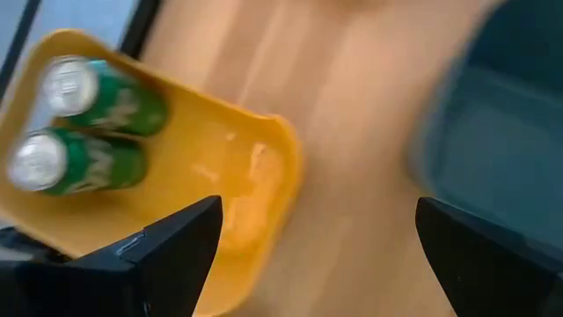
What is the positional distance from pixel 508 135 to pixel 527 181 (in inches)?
2.21

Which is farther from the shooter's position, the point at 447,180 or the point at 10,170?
the point at 447,180

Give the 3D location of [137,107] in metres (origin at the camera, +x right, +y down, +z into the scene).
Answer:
(-0.155, -0.057, 0.300)

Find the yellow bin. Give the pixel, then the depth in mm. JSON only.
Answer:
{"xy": [256, 188], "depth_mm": 350}

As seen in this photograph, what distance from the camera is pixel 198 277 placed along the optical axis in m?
0.09

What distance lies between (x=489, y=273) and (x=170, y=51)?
0.40m

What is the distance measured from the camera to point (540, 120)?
12.53 inches

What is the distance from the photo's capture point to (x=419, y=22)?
0.34 metres

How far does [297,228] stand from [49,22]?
1.472 feet

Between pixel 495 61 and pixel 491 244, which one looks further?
pixel 495 61

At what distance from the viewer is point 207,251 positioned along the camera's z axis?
94 mm

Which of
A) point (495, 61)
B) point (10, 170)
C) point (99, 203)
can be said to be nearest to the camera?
point (10, 170)

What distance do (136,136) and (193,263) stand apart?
0.30 metres

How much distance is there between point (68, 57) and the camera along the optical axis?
0.25m

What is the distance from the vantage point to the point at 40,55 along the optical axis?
0.26 m

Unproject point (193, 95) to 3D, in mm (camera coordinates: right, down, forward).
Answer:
(-100, -73, 317)

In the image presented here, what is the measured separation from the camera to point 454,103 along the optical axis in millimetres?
328

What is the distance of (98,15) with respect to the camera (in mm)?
387
